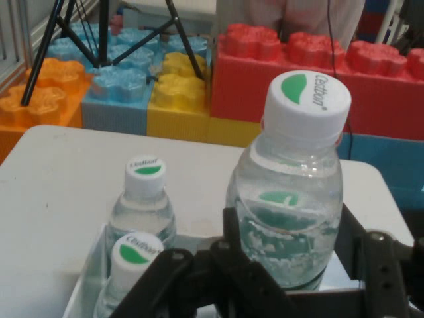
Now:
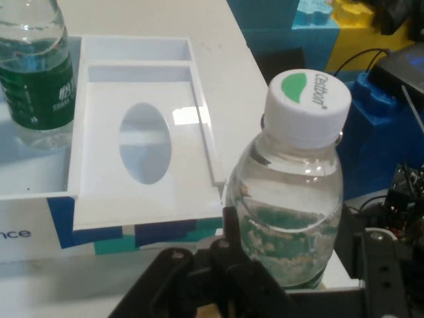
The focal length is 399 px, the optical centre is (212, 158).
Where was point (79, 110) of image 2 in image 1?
out of view
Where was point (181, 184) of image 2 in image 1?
out of view
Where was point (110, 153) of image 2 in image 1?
out of view
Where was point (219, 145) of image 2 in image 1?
out of view
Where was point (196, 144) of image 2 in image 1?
out of view
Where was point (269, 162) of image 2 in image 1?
moved
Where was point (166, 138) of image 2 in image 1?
out of view
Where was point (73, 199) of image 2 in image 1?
out of view
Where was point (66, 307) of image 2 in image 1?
out of view
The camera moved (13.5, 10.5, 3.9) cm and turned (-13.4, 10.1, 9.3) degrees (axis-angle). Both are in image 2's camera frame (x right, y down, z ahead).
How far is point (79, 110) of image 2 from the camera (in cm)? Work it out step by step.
Same point in image 1: out of view, so can't triangulate
Depth by eye ≈ 31.9 cm
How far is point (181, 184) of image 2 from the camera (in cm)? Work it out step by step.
Same point in image 1: out of view, so can't triangulate
Depth by eye ≈ 28.9 cm
